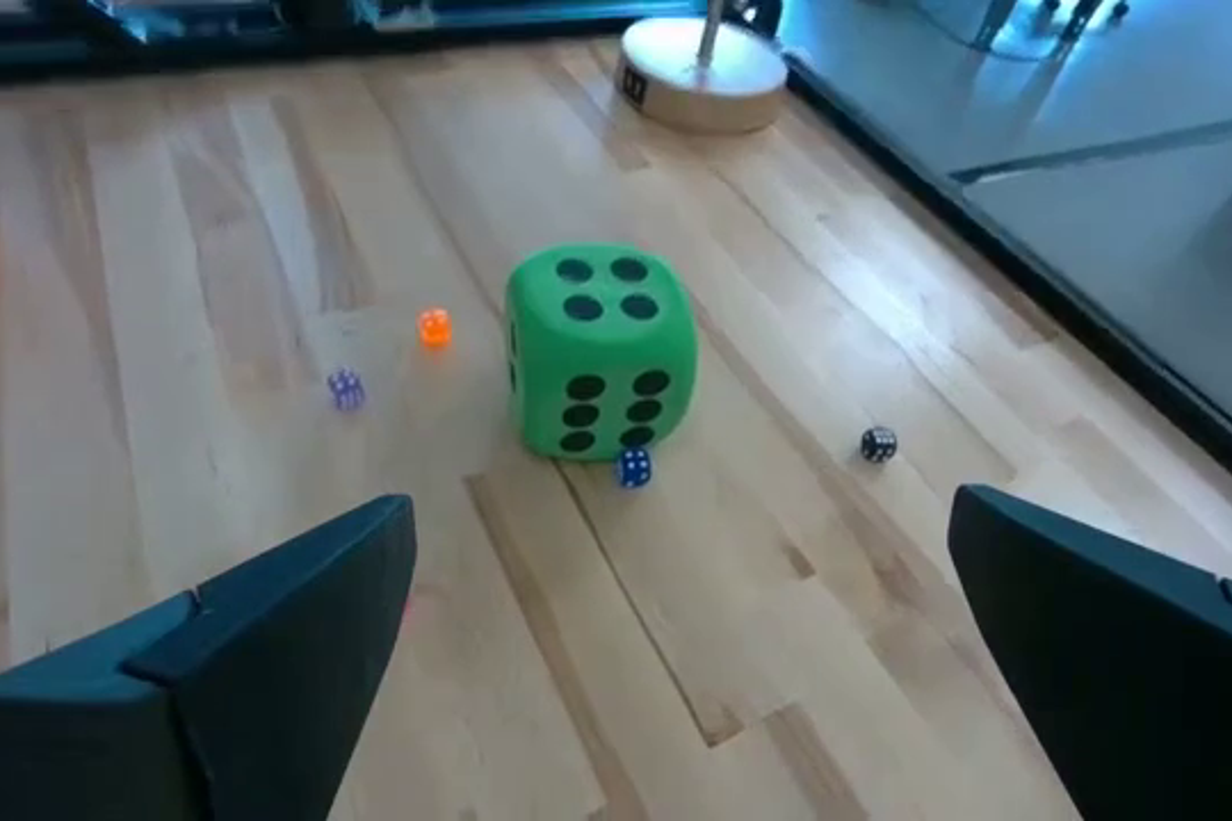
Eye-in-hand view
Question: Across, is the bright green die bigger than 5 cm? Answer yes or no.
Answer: yes

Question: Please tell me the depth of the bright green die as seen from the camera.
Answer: 31.7 cm

